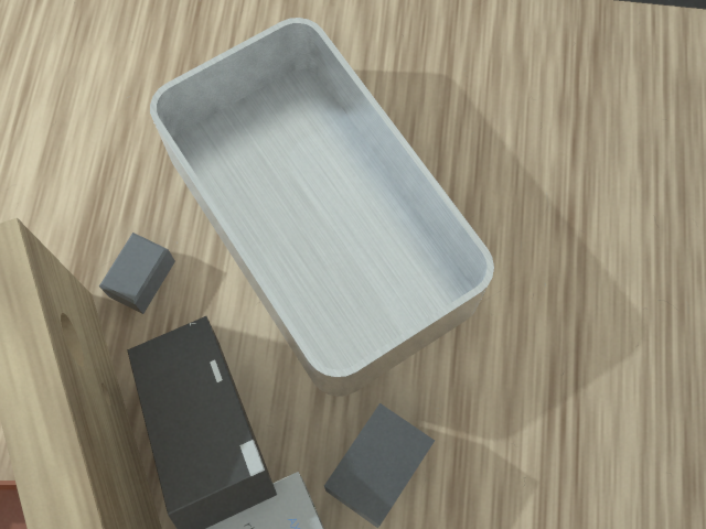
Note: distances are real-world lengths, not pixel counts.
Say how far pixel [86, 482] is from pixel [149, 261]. 15.4 centimetres
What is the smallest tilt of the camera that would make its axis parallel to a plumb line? 20 degrees
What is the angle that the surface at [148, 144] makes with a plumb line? 90 degrees
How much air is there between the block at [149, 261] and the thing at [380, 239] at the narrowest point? 2.9 centimetres
